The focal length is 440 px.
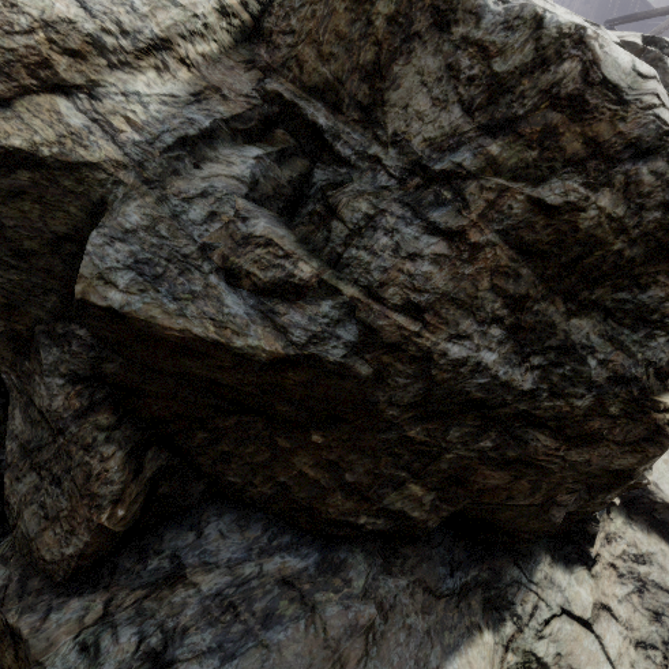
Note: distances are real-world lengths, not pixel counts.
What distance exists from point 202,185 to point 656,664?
5.96 metres

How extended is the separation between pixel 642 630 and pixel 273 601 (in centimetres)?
407

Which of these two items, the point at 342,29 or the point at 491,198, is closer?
the point at 491,198

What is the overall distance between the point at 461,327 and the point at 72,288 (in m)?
2.26

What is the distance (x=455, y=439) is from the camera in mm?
2849

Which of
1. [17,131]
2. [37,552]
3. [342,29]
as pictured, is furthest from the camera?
[37,552]

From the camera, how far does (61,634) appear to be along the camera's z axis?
7.73ft

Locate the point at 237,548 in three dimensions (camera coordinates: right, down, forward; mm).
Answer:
(-685, 1498, 2948)

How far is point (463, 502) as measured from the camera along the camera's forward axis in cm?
321

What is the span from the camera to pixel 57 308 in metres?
2.57

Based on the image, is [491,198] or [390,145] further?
[390,145]

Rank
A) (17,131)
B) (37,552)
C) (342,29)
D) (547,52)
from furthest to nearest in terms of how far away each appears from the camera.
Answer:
(37,552) → (342,29) → (547,52) → (17,131)

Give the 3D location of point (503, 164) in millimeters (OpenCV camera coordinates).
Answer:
(875, -894, 2429)

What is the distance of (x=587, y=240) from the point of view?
7.64 ft

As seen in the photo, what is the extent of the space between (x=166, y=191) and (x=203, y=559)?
2.35 meters

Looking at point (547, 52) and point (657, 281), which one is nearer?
point (547, 52)

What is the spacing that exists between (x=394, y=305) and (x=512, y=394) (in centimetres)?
94

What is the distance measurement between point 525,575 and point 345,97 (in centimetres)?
410

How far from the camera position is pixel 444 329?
2371 mm

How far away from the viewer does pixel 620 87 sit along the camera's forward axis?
90.6 inches

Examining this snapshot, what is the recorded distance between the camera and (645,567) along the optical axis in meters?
4.84

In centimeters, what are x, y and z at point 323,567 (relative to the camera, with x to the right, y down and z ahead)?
(-9, 171, 313)

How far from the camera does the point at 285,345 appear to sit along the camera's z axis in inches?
86.8
